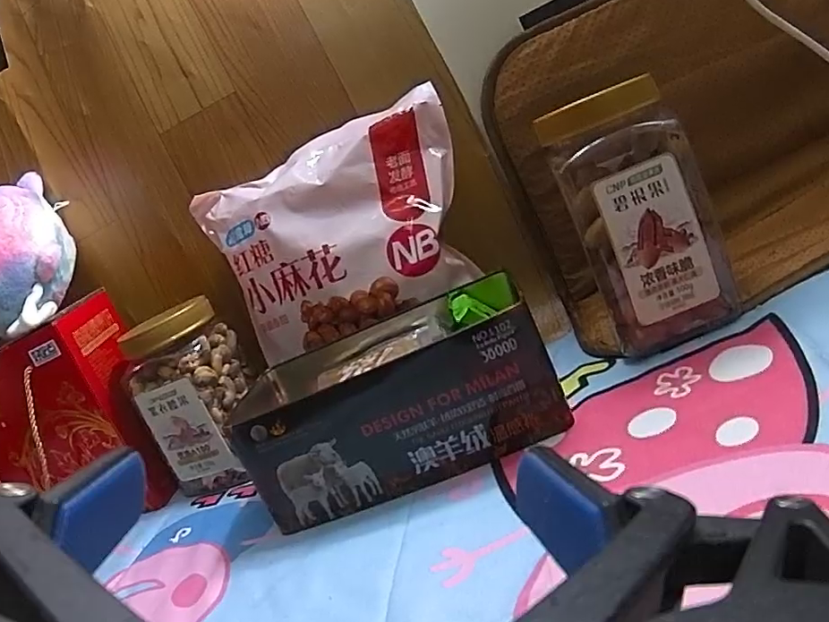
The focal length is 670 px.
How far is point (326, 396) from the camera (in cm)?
39.6
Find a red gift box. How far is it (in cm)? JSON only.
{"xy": [30, 421], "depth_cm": 57.8}
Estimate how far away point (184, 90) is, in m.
0.593
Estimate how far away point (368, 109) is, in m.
0.568
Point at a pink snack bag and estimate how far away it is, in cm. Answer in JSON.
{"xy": [345, 252], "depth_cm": 53.4}
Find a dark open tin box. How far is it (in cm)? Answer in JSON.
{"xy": [416, 439], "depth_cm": 39.4}
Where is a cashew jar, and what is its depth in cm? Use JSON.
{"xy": [187, 404], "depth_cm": 54.3}
